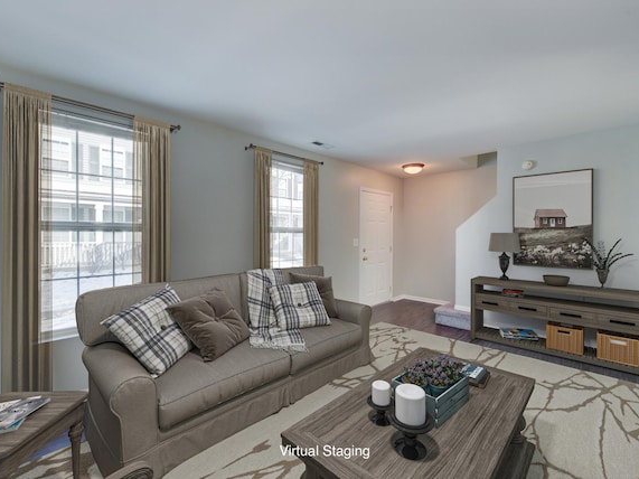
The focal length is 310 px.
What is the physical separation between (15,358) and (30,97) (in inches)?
72.9

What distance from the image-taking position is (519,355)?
130 inches

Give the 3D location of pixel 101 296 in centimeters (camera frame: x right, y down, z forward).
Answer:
(-145, 38, 206)

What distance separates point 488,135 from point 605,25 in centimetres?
194

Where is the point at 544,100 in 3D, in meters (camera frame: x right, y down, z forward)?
(1.95, -1.21, 2.61)

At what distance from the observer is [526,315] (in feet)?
11.3

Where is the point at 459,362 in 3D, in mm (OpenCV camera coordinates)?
(874, 766, 1892)

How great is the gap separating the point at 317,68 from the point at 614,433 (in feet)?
10.4

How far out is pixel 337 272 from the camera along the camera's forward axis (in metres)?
4.73

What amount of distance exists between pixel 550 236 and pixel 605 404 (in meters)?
1.97

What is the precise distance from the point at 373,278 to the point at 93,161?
14.0 ft

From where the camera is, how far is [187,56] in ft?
6.73

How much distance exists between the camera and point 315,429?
4.55ft

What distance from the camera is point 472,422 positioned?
143cm

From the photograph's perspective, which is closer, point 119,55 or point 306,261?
point 119,55

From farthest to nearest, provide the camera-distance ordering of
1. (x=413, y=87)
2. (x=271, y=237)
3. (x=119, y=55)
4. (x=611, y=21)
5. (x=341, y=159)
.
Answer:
(x=341, y=159) > (x=271, y=237) > (x=413, y=87) > (x=119, y=55) > (x=611, y=21)

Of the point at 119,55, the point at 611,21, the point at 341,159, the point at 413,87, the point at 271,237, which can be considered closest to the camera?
the point at 611,21

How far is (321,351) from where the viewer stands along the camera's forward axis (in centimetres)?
248

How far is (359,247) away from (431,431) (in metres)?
3.82

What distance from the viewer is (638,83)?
90.7 inches

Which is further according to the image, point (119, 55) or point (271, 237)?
point (271, 237)

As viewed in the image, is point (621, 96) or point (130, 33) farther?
point (621, 96)

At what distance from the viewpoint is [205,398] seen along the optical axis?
5.89ft
